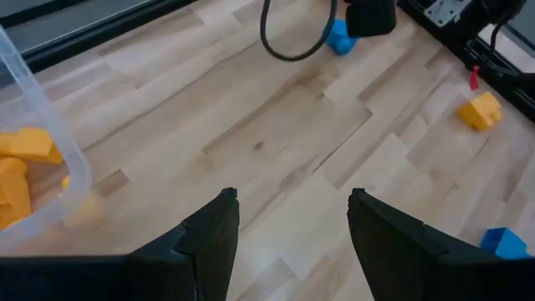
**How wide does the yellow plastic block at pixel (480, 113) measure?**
66mm

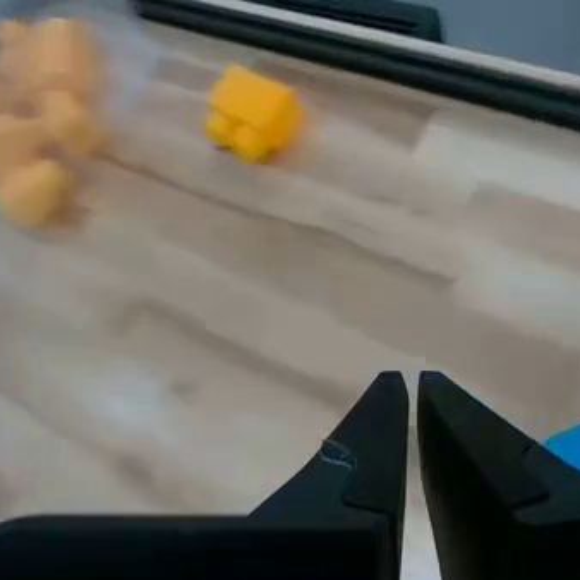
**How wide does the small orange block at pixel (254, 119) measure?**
75mm

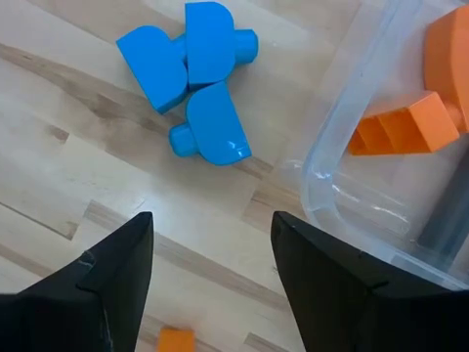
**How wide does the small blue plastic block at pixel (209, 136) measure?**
57mm

